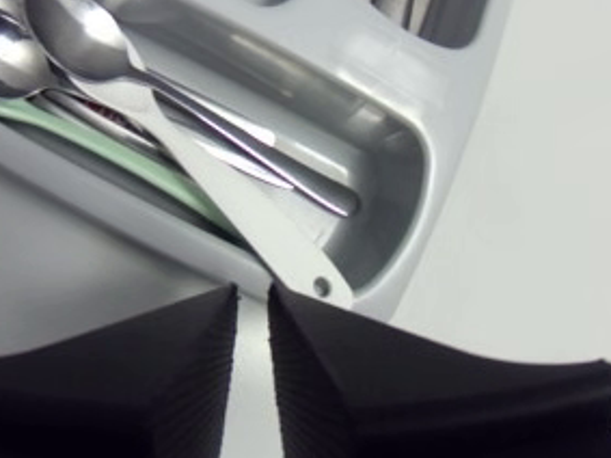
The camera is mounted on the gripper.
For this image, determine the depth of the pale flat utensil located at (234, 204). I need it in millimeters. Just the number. 149
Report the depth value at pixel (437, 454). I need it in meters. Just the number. 0.045
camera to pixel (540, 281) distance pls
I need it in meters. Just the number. 0.217
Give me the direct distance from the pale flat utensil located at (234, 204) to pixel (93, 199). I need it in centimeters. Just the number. 4.3
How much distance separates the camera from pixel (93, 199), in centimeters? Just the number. 12.7
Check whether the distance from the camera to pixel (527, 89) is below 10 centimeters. No
